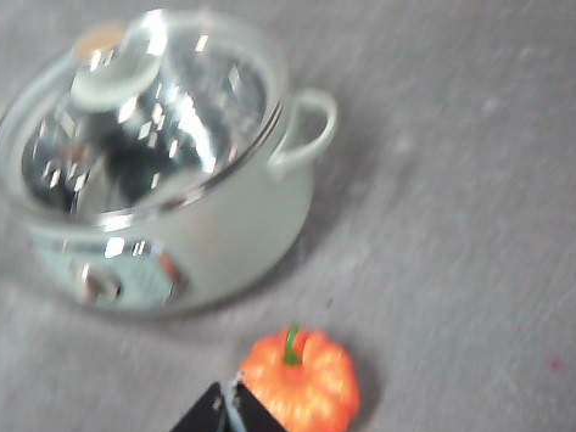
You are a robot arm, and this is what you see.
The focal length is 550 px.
**Someone sharing the camera's viewpoint is told to glance toward the lid at (113, 142). With 12 o'clock straight ahead, should they glance nearer 3 o'clock or 9 o'clock?**
9 o'clock

**If the lid at (113, 142) drifted to the left in the image and the orange pumpkin at (297, 371) didn't move, would the two get closer horizontally?**
no

**Should someone behind the camera, looking the same way, grab the pot at (151, 161) with their right or left hand to avoid reaching across their body?**
left

**If the robot turned its wrist camera as little as possible so that the pot at (151, 161) ended up dead centre, would it turn right or left?**
left

